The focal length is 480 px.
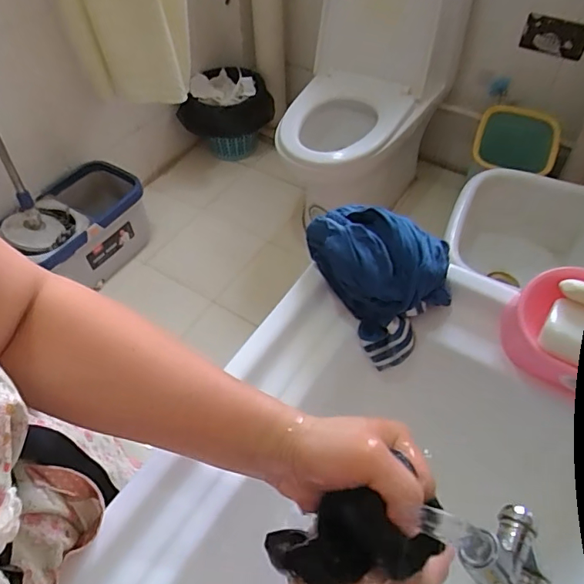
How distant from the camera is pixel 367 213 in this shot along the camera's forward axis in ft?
1.685

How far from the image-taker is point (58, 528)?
0.352 m

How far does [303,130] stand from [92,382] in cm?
144.1

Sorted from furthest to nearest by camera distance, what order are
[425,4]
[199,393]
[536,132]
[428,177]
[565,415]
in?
[428,177]
[536,132]
[425,4]
[565,415]
[199,393]

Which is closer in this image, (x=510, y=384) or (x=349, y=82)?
(x=510, y=384)

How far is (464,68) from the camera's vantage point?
1.619 m

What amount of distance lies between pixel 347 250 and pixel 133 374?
26.4cm

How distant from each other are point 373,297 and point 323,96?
4.076 feet

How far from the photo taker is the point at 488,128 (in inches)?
64.35

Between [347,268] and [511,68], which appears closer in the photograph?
[347,268]

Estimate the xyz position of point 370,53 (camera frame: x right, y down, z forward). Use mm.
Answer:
(256, -772, 1566)

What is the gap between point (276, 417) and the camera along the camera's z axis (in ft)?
1.021

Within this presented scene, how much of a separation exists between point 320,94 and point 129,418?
1461 mm

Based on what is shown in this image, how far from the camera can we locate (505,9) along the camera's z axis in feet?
4.623

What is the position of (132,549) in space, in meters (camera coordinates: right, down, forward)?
(-0.133, 0.214, 0.402)

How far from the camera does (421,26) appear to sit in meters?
1.439

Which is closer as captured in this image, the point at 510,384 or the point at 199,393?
the point at 199,393

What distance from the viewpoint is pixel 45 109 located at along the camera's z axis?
1581 mm

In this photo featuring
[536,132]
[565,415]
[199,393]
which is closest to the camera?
[199,393]

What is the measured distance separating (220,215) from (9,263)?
1.579 meters

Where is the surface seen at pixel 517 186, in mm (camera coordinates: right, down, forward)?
(598, -281, 1282)

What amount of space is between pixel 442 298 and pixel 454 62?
1187 millimetres

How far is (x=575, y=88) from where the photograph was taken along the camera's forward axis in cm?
149.8
